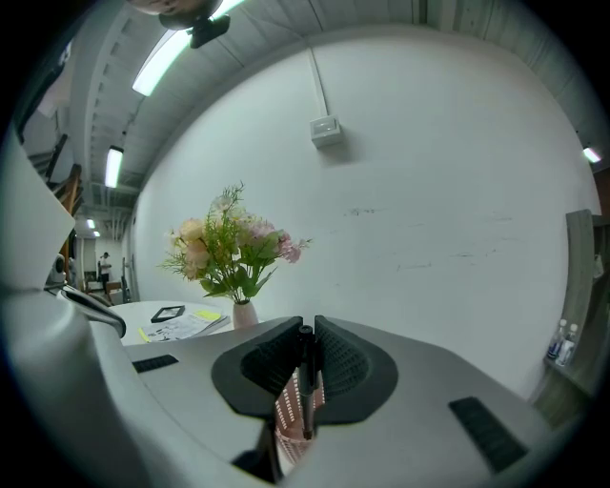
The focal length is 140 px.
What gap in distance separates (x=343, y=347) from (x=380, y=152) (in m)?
0.455

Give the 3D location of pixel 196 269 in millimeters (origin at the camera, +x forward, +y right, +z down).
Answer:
(184, -166, 37)

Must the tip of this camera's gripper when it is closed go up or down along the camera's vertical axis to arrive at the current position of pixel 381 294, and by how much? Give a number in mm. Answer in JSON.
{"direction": "down", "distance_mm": 75}

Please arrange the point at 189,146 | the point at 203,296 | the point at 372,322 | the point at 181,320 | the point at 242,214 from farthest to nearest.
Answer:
the point at 189,146 → the point at 203,296 → the point at 181,320 → the point at 372,322 → the point at 242,214

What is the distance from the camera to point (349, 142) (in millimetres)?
372

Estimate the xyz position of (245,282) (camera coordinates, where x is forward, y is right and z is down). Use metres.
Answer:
(0.242, -0.111, 0.068)

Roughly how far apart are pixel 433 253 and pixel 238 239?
42.8 cm

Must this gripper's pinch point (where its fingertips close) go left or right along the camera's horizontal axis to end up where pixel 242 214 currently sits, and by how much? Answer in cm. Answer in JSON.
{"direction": "left", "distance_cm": 9.6}

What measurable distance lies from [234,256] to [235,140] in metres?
0.653

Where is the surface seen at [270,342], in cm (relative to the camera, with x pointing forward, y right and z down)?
(6.9, -2.0, 5.4)

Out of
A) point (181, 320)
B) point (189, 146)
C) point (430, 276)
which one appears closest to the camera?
point (430, 276)

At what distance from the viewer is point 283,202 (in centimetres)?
44.6

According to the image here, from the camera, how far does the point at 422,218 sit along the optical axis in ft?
0.988

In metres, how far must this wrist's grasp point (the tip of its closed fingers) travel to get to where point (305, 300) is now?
0.321

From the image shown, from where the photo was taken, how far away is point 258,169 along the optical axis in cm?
49.4

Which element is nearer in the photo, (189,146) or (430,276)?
(430,276)

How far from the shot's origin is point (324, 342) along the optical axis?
0.089 metres

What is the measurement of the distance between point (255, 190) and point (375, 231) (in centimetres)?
42.4

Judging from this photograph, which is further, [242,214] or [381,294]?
[381,294]

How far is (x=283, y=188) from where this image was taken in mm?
449

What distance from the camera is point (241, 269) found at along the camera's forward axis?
23.8 cm

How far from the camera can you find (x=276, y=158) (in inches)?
18.30

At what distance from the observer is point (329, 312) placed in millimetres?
380

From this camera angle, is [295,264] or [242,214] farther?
[295,264]

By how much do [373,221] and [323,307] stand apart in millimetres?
269

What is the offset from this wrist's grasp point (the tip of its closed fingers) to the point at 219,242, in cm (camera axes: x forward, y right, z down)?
(10.3, -13.4, -5.6)

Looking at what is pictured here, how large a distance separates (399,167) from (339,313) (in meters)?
0.430
